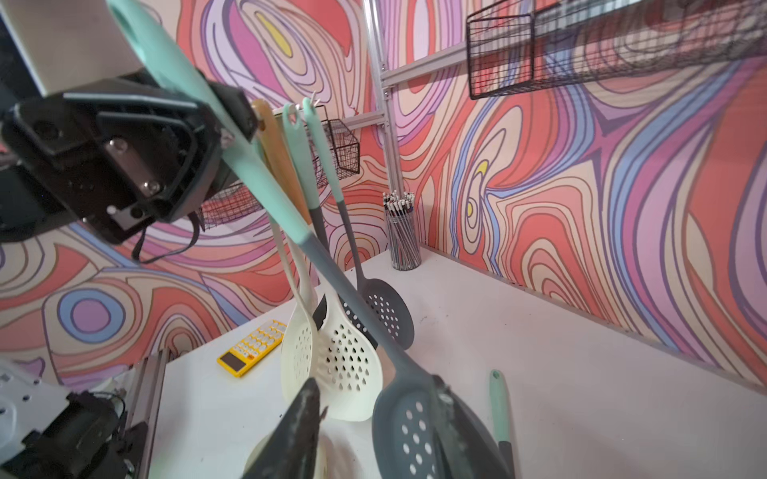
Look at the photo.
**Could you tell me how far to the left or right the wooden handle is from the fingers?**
left by 0.103 metres

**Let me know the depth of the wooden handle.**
approx. 0.270 metres

